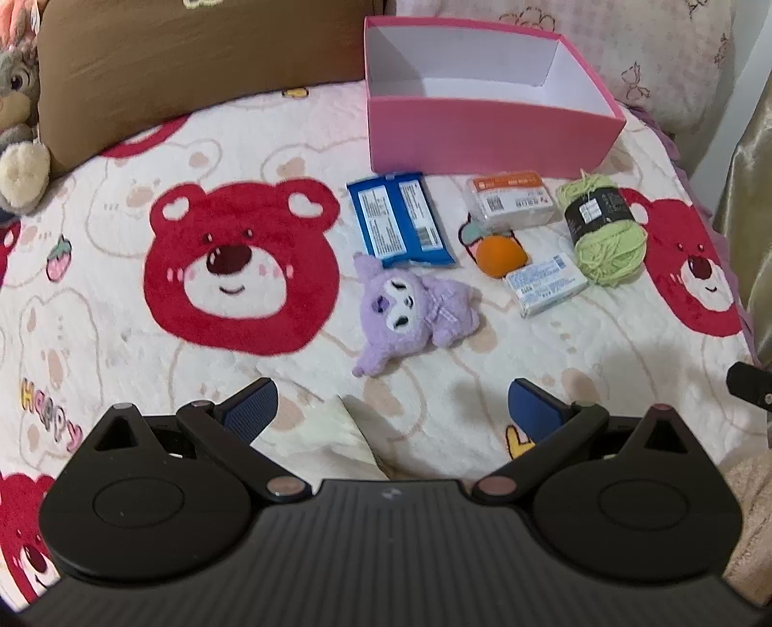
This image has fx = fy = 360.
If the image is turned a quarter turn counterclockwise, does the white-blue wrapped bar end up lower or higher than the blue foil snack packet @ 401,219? higher
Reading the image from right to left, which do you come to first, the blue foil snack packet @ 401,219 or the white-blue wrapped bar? the white-blue wrapped bar
